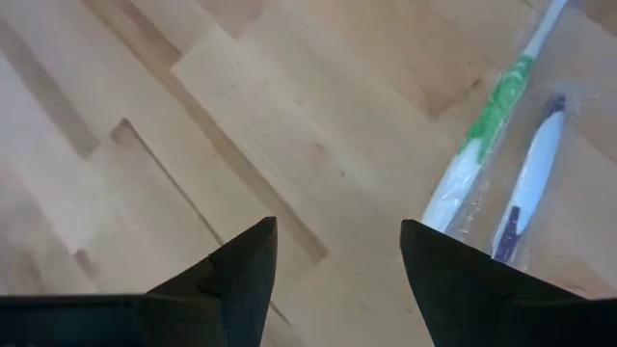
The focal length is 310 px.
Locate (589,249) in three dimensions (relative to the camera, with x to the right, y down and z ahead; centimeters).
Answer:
(13.0, 3.4, 14.4)

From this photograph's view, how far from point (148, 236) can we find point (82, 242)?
2.00 inches

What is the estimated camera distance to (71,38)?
0.222 m

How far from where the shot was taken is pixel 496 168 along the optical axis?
15.5 centimetres

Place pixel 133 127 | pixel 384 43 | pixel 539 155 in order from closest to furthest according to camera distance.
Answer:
pixel 539 155
pixel 384 43
pixel 133 127

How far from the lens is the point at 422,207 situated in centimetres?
16.1

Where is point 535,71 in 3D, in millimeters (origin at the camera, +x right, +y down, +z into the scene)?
(113, -53, 156)

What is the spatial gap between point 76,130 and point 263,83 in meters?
0.138

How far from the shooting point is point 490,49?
0.162 meters

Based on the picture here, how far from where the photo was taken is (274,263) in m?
0.101

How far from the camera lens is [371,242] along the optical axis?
165 mm

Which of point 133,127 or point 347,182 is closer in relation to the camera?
point 347,182

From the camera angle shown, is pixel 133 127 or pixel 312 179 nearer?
pixel 312 179

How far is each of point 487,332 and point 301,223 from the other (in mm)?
119

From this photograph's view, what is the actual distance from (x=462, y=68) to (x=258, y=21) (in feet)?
0.400

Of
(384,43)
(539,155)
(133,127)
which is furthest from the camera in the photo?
(133,127)

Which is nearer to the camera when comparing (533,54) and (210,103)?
(533,54)

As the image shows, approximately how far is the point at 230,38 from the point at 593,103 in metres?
0.199

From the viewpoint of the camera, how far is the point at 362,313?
0.162 meters

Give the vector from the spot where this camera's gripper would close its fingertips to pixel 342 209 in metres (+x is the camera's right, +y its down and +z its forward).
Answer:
(0.007, -0.001, 0.060)

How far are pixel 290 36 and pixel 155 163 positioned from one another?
11.5 centimetres

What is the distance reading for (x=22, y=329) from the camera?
3.6 centimetres

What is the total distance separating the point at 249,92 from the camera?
0.619 ft

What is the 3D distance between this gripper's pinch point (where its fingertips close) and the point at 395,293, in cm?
7.3

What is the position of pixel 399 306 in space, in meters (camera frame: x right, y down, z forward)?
(0.045, 0.067, 0.159)

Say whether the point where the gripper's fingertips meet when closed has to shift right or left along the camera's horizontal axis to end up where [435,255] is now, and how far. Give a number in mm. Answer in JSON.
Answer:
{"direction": "right", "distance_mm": 22}

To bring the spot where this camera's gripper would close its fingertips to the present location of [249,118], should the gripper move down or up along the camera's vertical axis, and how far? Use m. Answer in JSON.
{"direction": "up", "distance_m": 0.054}
